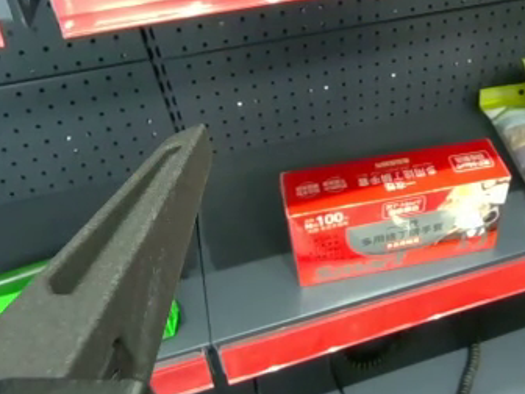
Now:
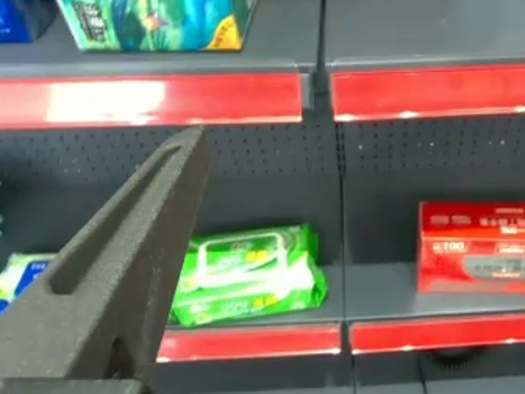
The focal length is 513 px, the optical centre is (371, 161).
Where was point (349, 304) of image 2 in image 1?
[215, 322]
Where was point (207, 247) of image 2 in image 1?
out of view
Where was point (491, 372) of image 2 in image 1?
[413, 358]
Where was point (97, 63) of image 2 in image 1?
out of view
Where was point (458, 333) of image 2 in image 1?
[359, 327]
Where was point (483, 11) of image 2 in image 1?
out of view
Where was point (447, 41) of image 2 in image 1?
out of view
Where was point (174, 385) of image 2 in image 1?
out of view
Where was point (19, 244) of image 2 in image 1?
out of view
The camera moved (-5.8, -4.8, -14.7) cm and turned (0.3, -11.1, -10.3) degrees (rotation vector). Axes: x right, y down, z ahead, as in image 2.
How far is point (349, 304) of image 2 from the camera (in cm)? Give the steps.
Same point in image 1: (215, 322)
Lens distortion: small
Corrected for the turn = (215, 322) rotated by (-0.3, 11.1, 10.3) degrees = (293, 297)
Parallax in x = 293 - 349 = -56 px
Pixels from centre = 293 - 371 = -78 px
Depth = (focal length × move right - pixels from centre × move ahead) / parallax = (513 × (-5.8) - (-78) × (-14.7)) / (-56) = (-2975.4 - 1146.6) / (-56) = -4122 / (-56) = 73.6 cm
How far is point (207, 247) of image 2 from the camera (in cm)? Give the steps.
Same point in image 1: out of view, so can't triangulate
Depth by eye ≈ 72.4 cm
